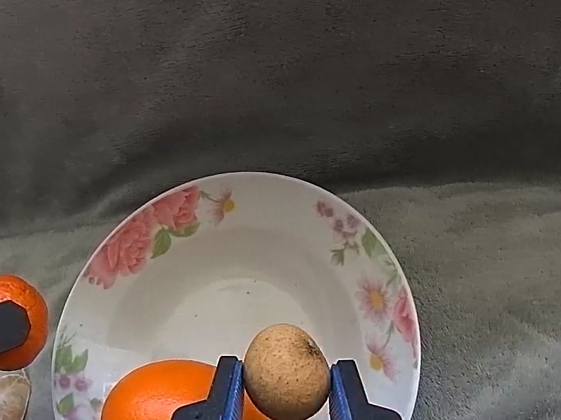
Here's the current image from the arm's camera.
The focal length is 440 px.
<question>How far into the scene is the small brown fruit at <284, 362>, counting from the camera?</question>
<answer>About 4.4 in</answer>
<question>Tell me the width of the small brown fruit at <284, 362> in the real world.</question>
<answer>About 0.9 in</answer>
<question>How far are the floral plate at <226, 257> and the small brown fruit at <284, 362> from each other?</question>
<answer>About 4.6 in</answer>
